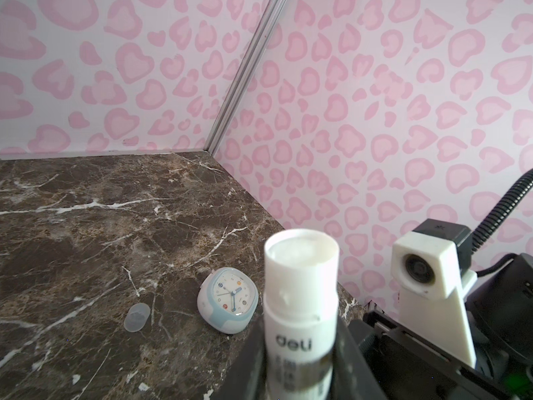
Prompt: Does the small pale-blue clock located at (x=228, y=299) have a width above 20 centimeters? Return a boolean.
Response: false

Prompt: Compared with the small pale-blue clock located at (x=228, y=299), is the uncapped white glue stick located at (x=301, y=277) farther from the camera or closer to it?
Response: closer

